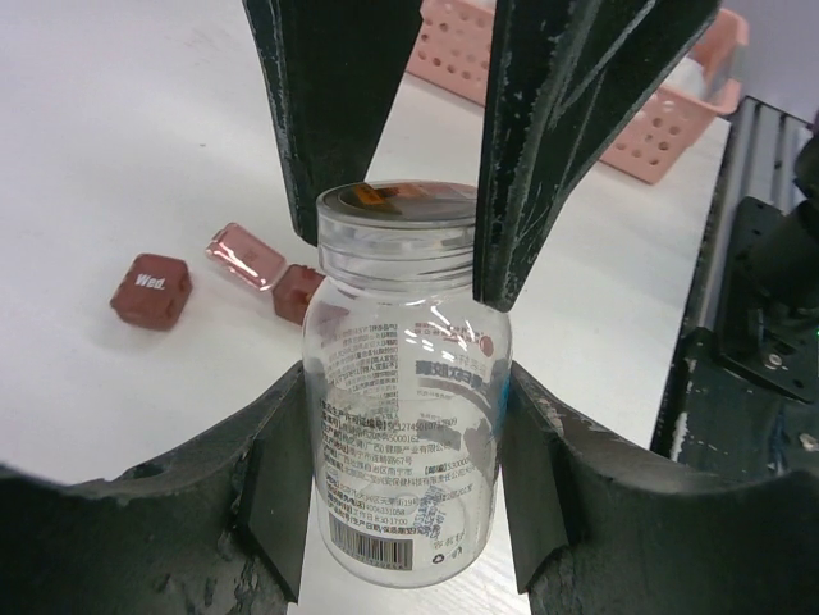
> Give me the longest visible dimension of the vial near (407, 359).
95 millimeters
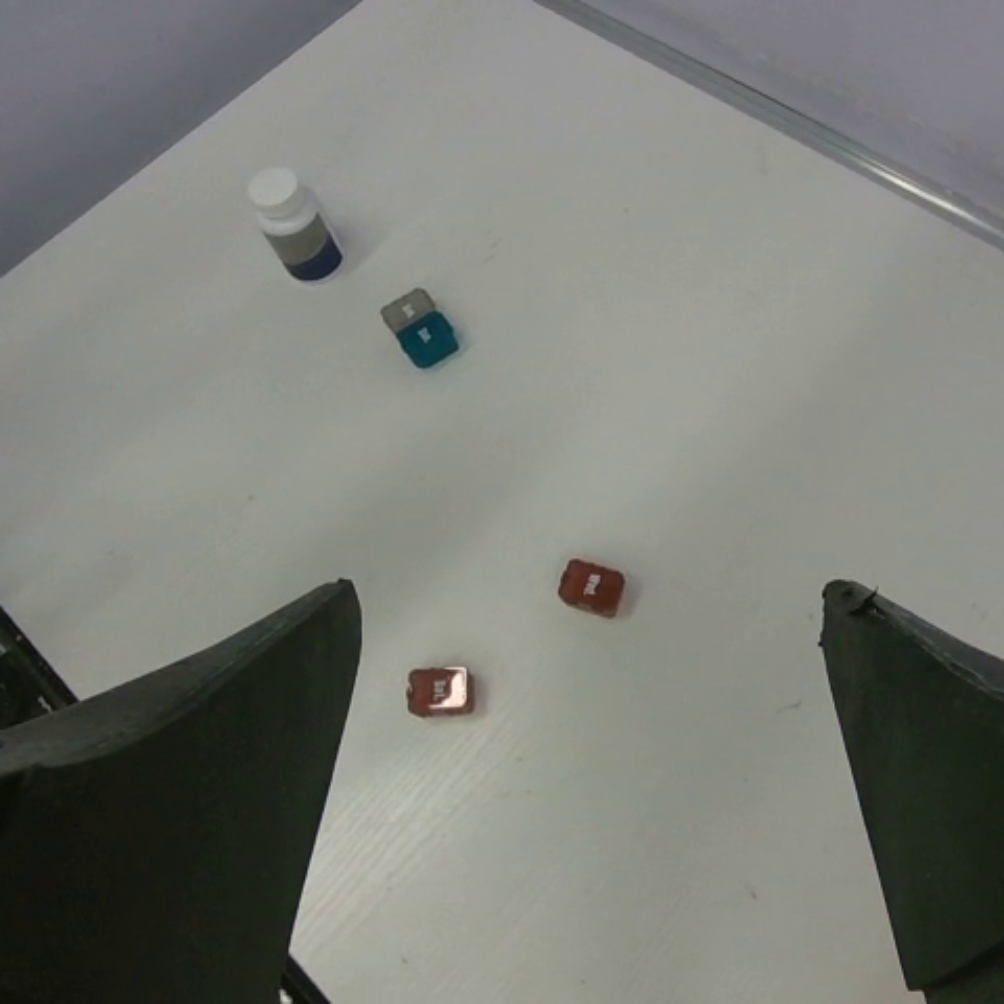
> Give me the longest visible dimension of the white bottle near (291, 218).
92 millimeters
